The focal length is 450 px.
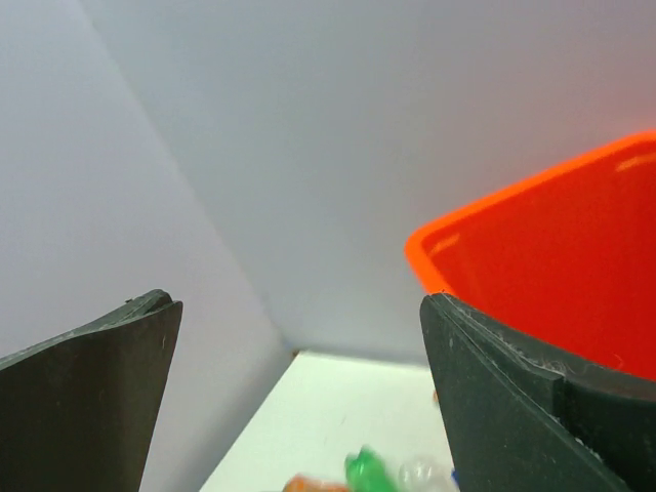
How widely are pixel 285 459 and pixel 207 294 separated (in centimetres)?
34.0

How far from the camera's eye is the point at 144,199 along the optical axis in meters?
0.781

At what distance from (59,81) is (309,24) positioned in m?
0.418

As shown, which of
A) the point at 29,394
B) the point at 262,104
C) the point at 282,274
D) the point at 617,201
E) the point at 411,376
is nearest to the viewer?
the point at 29,394

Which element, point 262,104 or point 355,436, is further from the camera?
point 355,436

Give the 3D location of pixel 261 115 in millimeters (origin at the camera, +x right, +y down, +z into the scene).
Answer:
(-104, -204, 690)

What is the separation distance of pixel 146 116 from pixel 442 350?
0.802 m

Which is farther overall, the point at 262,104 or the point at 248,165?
the point at 248,165

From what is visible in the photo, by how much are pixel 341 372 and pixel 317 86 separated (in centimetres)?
56.4

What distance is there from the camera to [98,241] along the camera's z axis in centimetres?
71.5

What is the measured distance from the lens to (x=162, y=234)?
0.807m

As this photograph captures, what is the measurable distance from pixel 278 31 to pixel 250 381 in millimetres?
693

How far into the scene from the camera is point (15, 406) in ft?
0.211

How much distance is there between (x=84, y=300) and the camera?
69.0 cm

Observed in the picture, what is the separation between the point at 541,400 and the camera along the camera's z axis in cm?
7.7

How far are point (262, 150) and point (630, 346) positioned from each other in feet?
1.900

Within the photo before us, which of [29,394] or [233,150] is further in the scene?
[233,150]

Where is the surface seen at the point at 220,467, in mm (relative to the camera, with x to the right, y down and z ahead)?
(-199, 411, 812)

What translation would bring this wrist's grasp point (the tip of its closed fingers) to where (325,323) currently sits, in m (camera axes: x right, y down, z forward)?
(0.003, 0.143, 0.780)

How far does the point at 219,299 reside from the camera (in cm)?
90.3

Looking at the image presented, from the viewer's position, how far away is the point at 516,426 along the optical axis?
3.39 inches

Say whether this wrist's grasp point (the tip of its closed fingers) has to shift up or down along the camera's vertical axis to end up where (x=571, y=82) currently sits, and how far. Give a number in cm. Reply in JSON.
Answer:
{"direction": "up", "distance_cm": 19.0}

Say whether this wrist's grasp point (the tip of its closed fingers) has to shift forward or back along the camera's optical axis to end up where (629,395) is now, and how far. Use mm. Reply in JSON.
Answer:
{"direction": "back", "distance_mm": 85}

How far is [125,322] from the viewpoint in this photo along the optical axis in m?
0.107

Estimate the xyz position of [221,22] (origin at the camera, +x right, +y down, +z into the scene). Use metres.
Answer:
(-0.152, -0.319, 0.624)

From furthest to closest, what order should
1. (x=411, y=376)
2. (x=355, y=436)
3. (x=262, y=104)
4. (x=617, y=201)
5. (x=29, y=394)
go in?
(x=411, y=376), (x=355, y=436), (x=262, y=104), (x=617, y=201), (x=29, y=394)

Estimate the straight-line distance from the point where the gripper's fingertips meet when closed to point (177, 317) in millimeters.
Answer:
42
